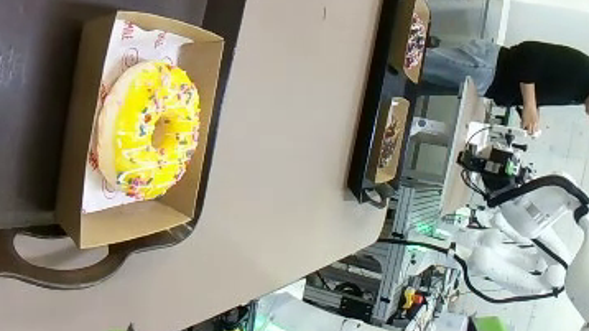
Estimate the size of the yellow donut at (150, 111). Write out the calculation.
True size ≈ 9.3 cm
Edges: (147, 61), (147, 198)
Size in the image = 198 - 61 = 137 px
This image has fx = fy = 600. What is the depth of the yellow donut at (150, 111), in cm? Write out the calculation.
Distance from the camera = focal length × true size / size in the image = 600 × 9.3 / 137 = 40.7 cm
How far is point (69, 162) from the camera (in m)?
0.34
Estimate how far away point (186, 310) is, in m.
0.54
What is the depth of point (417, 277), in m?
2.80
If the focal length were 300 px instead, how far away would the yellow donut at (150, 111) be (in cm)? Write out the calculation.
Distance from the camera = focal length × true size / size in the image = 300 × 9.3 / 137 = 20.4 cm
